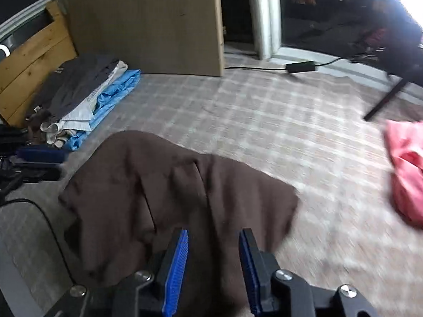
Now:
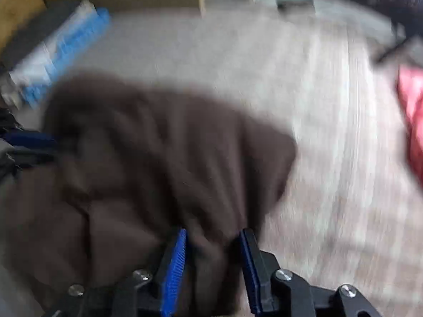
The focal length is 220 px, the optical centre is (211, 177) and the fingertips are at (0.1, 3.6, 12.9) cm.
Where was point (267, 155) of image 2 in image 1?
[276, 199]
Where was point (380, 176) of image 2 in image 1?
[367, 212]
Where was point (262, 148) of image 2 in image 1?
[272, 193]
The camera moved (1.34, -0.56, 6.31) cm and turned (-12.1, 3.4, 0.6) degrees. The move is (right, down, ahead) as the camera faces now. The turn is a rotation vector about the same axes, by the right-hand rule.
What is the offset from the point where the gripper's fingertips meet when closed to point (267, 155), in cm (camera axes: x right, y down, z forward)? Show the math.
Same point in image 1: (276, 199)
Lens distortion: small
Corrected for the turn = (276, 199) rotated by (12.1, -3.4, -0.6) degrees = (262, 152)
Parallax in x = 262 − 267 = -5 px, too small to triangulate
Depth ≈ 13.2 cm
Right of the camera ≈ 3.5 cm
Down from the camera ≈ -1.4 cm
From the fingertips = (right, down, depth) − fingertips = (3.5, -1.4, 13.2) − (0.1, 3.6, 12.9) = (3.4, -5.0, 0.3) cm
Between the fingers? no
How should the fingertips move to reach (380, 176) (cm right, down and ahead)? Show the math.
Same point in image 1: (367, 212)
Lens distortion: significant, but it mostly cancels in the depth
Corrected for the turn = (367, 212) rotated by (12.1, -3.4, -0.6) degrees = (347, 163)
Parallax in x = 347 − 380 = -33 px
Pixels from centre = 347 − 211 = 136 px
Depth = (focal length × move right − pixels from centre × move ahead) ÷ parallax = (220 × 1.34 − 136 × 6.31) ÷ (-33) = (294.8 − 858.16) ÷ (-33) = -563.36 ÷ (-33) = 17.1 cm
Right of the camera ≈ 16.9 cm
Down from the camera ≈ -0.1 cm
From the fingertips = (right, down, depth) − fingertips = (16.9, -0.1, 17.1) − (0.1, 3.6, 12.9) = (16.8, -3.7, 4.2) cm
Between the fingers? no
